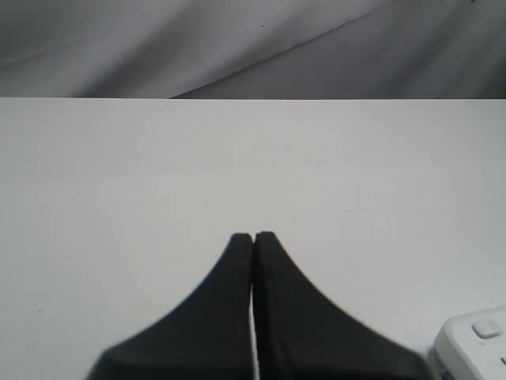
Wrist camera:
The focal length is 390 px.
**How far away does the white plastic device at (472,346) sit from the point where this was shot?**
260 millimetres

